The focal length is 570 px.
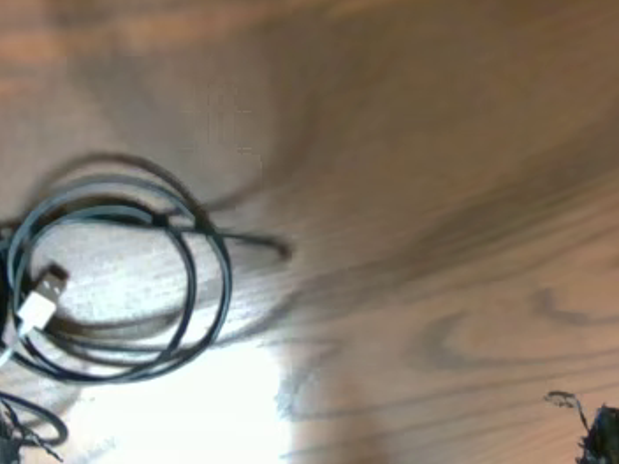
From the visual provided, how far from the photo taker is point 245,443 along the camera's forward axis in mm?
344

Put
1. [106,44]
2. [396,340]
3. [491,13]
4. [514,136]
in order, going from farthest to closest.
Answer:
[396,340]
[514,136]
[491,13]
[106,44]

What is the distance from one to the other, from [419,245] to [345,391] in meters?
0.10

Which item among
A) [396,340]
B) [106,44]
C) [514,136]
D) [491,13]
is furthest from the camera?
[396,340]

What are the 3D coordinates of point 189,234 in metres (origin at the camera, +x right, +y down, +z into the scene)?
(-0.064, 0.002, 0.299)

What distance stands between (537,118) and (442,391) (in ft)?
0.57

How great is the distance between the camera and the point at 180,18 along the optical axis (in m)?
0.27

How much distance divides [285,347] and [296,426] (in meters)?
0.06

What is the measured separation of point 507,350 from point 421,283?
7.8cm

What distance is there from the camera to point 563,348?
1.209ft

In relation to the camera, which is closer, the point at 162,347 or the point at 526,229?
the point at 162,347

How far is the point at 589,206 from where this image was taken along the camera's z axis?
34.2cm

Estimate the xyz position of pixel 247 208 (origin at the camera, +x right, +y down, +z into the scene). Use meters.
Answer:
(-0.033, -0.012, 0.302)

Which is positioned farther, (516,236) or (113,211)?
(516,236)

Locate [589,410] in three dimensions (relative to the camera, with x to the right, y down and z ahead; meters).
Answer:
(0.190, 0.121, 0.388)

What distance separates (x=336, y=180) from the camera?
30.8 centimetres

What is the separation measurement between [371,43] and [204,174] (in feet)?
0.35

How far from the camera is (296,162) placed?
301mm

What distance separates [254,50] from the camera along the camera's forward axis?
28.1cm

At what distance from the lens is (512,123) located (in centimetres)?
31.8

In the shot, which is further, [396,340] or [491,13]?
[396,340]

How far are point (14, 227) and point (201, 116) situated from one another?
0.11 meters

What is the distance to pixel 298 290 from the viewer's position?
32.2 cm
